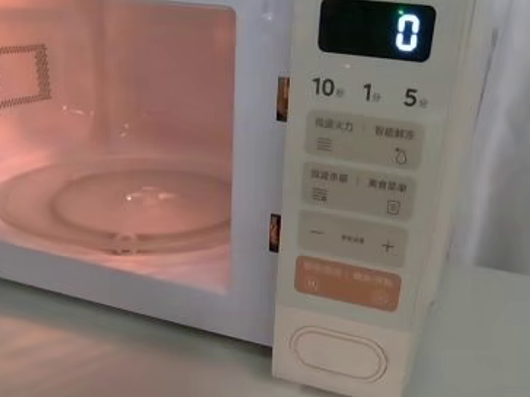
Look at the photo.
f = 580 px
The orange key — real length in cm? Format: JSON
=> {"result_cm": 5.8}
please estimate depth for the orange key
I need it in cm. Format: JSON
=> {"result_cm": 31.2}
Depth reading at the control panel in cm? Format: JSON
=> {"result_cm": 33.4}
